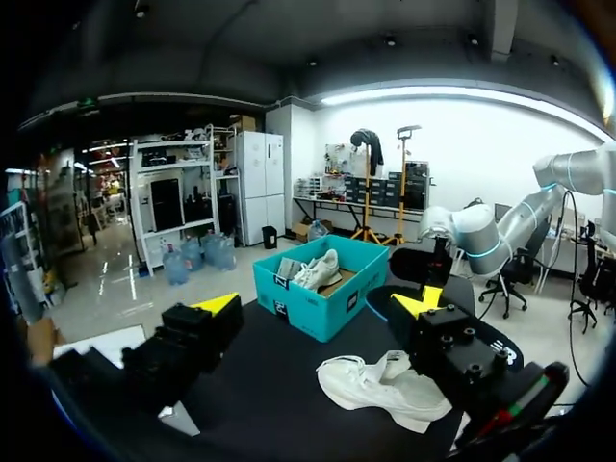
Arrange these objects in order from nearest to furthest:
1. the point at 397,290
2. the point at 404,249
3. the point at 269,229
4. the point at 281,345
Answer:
the point at 397,290
the point at 404,249
the point at 281,345
the point at 269,229

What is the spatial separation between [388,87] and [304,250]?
2954mm

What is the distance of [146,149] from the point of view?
1989 millimetres

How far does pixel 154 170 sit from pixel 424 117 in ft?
13.824

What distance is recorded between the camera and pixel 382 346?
0.444 m

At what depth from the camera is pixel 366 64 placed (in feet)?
8.212

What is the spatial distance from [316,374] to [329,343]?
0.371 ft

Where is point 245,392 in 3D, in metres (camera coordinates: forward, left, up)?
(0.308, 0.143, -0.355)

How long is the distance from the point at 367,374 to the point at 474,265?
348 millimetres

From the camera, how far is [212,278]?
233.5cm

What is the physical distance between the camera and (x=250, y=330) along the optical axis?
51.2 cm

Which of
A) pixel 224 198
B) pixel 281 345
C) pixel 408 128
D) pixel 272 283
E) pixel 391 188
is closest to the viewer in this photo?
pixel 281 345

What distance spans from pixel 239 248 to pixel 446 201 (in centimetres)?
348.3

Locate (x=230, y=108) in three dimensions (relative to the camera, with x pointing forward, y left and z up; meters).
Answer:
(3.205, 1.586, 2.277)

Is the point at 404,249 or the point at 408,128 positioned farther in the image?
the point at 408,128

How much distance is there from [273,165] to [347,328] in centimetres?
340.5

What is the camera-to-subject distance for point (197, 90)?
2383 millimetres

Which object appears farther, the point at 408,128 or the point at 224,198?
the point at 224,198

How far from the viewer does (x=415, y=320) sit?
0.233 feet

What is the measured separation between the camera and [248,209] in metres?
3.279

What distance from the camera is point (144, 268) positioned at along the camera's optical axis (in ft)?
7.294

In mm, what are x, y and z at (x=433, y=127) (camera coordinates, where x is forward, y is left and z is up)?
(2512, -1907, 1559)

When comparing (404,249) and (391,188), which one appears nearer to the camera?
(404,249)
